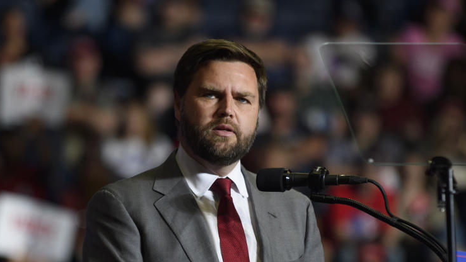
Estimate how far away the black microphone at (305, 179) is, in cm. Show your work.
Edges: (255, 181), (368, 178)
Real size across the line of sight ≈ 21.7 cm
Size in the image = sqrt((368 - 255)^2 + (181 - 178)^2) = 113 px
Focal length ≈ 3610 px
Distance from the camera = focal length * real size / size in the image = 3610 * 21.7 / 113 = 693.2 cm
